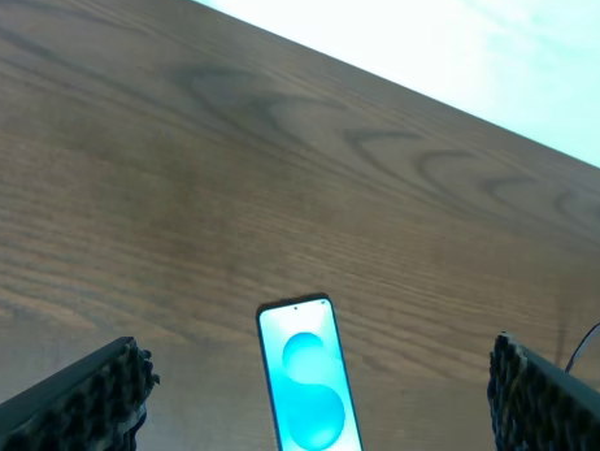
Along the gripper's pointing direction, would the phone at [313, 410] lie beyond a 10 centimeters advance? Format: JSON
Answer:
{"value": true}
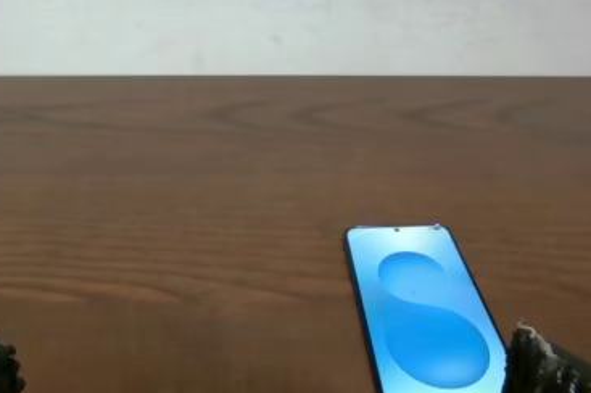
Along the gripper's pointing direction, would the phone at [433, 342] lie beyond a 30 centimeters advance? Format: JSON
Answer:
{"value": false}
